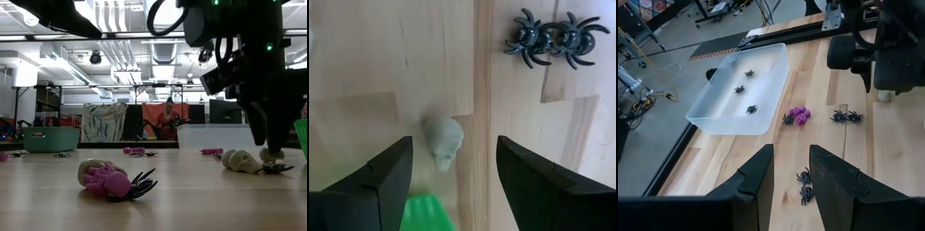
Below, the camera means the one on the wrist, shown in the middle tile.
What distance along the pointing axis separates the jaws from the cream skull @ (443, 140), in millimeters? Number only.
9

